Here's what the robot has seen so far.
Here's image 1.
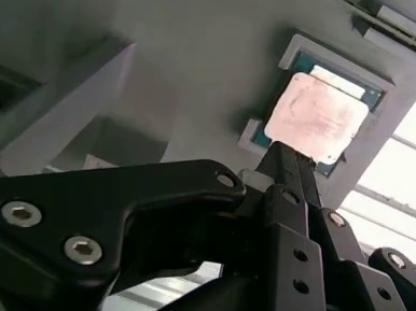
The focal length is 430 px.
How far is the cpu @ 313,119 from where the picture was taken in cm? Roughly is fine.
about 21 cm
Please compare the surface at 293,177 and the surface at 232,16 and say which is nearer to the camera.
the surface at 293,177
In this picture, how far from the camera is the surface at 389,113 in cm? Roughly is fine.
about 22 cm
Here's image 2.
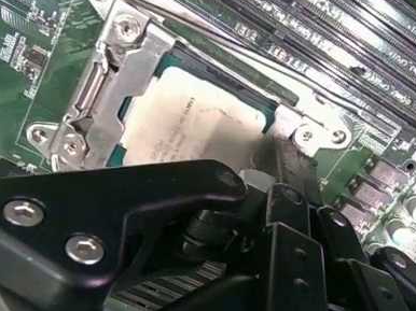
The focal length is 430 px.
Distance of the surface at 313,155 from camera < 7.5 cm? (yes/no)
no
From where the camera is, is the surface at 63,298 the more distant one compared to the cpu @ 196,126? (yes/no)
no
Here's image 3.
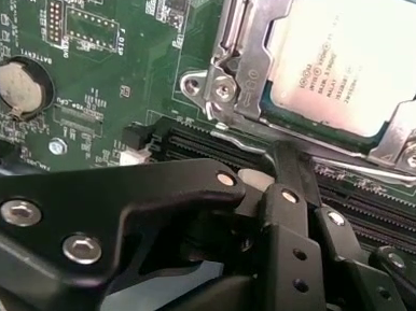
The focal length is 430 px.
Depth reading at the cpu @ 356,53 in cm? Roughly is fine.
about 13 cm
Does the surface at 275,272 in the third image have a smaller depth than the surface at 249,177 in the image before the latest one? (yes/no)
yes
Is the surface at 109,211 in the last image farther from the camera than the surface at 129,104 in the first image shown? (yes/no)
no
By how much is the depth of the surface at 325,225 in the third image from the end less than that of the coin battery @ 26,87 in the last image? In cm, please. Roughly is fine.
5 cm
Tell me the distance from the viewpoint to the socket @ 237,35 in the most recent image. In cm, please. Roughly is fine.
about 14 cm
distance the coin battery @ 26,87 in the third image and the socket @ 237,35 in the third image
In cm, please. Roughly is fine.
about 9 cm
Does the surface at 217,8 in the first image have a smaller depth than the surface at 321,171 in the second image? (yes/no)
no
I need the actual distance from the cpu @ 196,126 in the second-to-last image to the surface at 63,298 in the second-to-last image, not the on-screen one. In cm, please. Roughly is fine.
about 9 cm
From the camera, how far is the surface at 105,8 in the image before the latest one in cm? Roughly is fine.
about 15 cm
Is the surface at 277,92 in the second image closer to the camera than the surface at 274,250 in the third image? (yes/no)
no
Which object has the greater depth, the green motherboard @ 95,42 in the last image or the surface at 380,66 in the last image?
the green motherboard @ 95,42 in the last image
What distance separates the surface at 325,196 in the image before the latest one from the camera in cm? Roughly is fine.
about 17 cm
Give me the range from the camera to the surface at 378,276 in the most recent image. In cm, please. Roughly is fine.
about 10 cm
